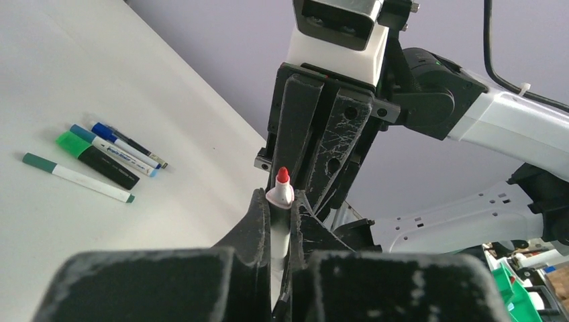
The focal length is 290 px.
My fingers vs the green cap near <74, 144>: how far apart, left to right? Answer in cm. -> 26.6 cm left.
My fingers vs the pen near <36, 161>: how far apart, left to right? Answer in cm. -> 28.2 cm left.
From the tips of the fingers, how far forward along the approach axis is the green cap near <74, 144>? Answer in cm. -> Around 16.6 cm.
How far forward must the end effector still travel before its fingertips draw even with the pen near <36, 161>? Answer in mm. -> Around 127 mm.
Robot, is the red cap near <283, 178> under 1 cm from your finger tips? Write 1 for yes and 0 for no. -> 0
